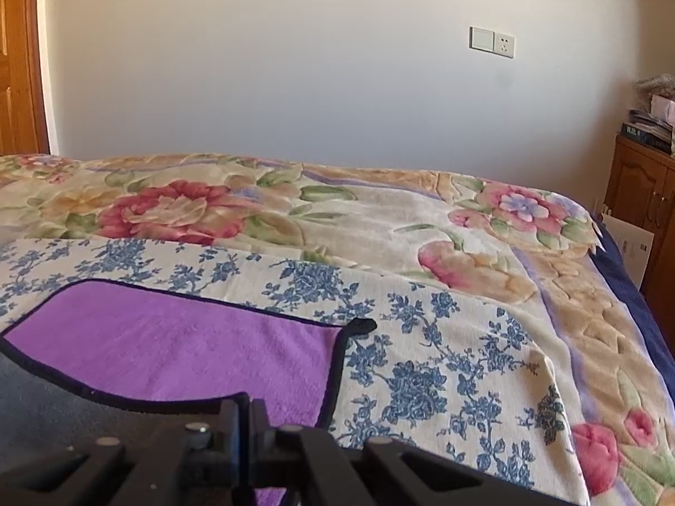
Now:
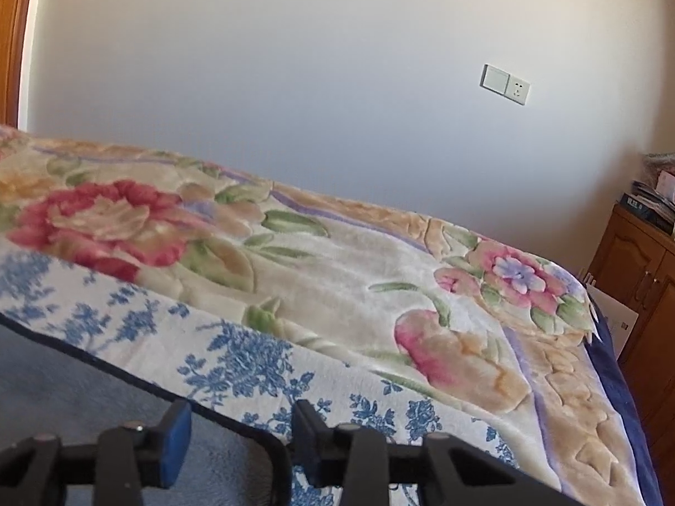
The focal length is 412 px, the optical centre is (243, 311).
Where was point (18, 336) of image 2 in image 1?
[140, 291]
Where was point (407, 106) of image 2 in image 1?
[408, 78]
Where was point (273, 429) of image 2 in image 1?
[336, 317]
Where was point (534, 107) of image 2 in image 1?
[522, 58]
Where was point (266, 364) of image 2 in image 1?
[323, 281]
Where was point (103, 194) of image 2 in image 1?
[164, 194]
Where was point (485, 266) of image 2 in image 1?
[492, 203]
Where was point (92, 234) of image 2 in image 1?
[166, 223]
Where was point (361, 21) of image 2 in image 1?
[351, 8]
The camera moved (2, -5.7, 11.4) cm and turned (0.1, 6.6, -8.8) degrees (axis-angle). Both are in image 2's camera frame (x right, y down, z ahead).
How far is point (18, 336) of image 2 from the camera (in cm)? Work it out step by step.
Match in image 1: (140, 291)
Lens distortion: too large to triangulate
Depth by eye ≈ 25.6 cm
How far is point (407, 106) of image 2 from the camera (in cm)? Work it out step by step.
Match in image 1: (408, 78)
Lens distortion: too large to triangulate
Depth by eye ≈ 114.5 cm
